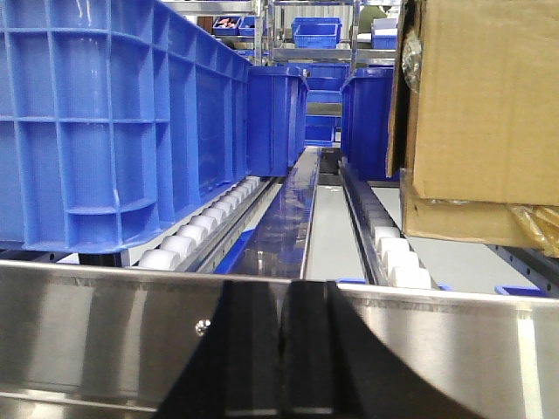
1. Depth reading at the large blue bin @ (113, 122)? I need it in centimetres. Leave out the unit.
25.8
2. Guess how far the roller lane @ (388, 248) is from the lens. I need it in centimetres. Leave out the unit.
31.7
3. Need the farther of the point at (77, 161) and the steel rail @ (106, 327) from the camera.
point at (77, 161)
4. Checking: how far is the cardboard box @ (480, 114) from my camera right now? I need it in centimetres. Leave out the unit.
31.1
